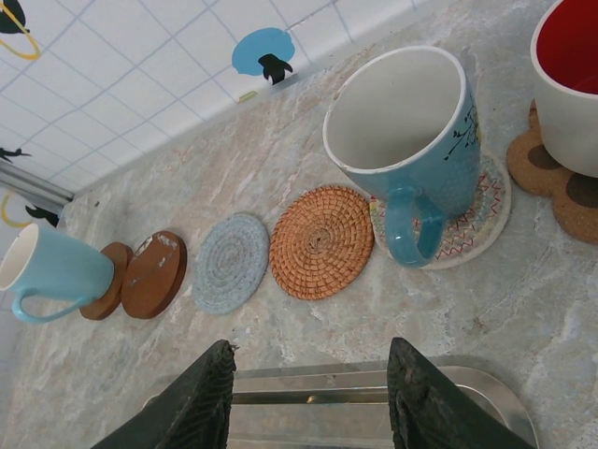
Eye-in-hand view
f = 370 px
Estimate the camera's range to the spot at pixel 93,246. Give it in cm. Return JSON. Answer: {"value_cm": 58.5}
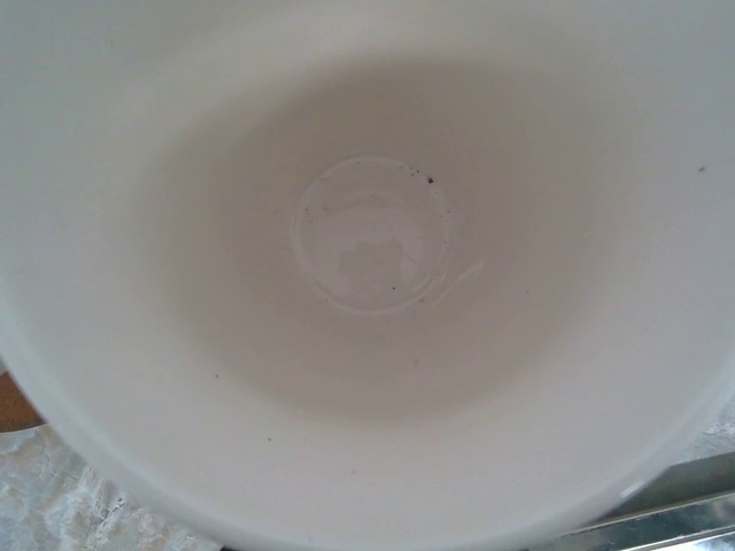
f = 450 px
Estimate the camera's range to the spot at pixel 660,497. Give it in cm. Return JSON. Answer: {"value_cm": 15.9}
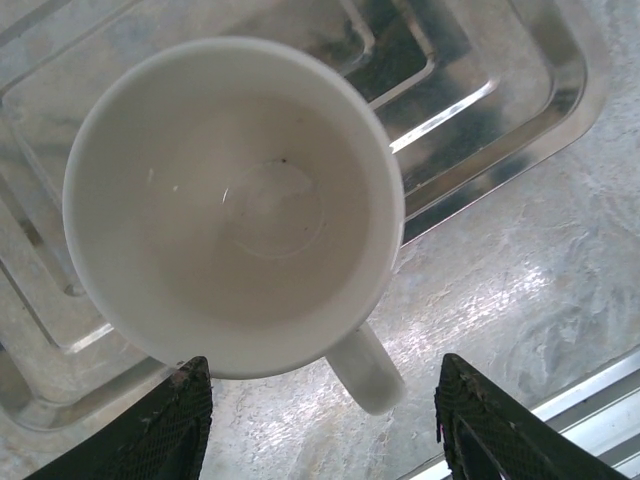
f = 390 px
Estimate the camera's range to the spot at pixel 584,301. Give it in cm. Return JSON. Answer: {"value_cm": 19.5}
